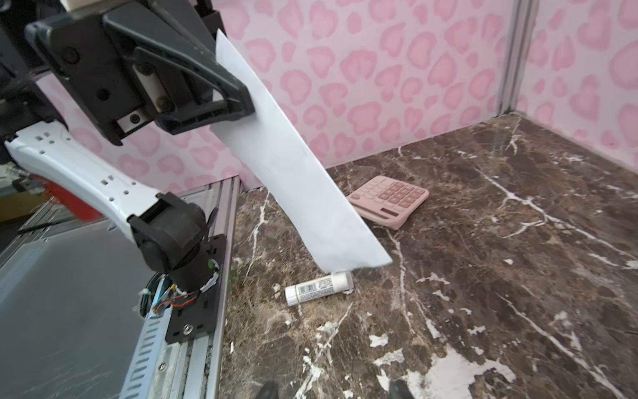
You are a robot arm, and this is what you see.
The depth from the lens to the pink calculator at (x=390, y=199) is 49.8 cm.
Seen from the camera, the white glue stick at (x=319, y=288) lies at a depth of 39.1 cm.
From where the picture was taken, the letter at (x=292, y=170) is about 15.2 cm away.
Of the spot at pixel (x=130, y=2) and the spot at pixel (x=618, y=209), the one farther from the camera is the spot at pixel (x=618, y=209).
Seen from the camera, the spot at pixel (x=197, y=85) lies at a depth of 18.3 cm.
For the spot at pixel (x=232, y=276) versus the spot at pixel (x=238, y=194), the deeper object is the spot at pixel (x=238, y=194).
